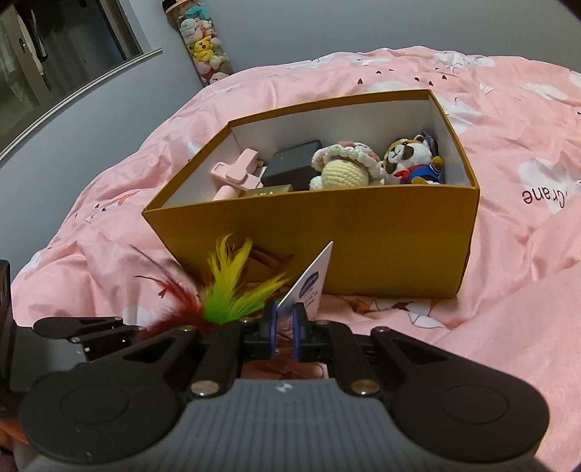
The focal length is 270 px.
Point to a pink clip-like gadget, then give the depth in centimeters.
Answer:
[238, 171], 35.2 centimeters

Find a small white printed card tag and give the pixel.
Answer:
[309,283]

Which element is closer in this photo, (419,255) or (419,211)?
(419,211)

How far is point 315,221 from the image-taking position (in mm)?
191

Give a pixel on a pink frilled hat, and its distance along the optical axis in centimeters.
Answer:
(357,154), 26.3 centimeters

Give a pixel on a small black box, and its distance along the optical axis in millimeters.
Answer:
(291, 165), 335 millimeters

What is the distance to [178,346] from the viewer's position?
72mm

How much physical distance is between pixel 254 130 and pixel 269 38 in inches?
72.81

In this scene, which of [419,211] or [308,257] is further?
[308,257]

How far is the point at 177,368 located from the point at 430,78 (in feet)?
1.889

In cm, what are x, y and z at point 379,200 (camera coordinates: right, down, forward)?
(5.7, -2.8, 16.0)

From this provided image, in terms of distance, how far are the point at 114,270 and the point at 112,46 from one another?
300.2 cm

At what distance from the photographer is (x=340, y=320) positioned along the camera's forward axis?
0.736ft

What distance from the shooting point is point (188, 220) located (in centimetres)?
23.6

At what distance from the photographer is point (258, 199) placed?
0.193 meters

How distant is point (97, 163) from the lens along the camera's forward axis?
3.875 feet

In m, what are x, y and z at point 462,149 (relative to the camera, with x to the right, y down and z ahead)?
(0.124, -0.068, 0.154)

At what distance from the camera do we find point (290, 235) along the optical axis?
20.9 centimetres

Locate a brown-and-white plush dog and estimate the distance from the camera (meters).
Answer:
(407, 160), 0.274 meters

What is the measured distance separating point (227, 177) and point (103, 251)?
191 millimetres

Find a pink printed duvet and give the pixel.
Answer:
(508, 120)

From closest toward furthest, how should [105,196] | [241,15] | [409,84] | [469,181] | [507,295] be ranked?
[469,181], [507,295], [409,84], [105,196], [241,15]

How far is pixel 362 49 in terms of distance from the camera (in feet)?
4.921
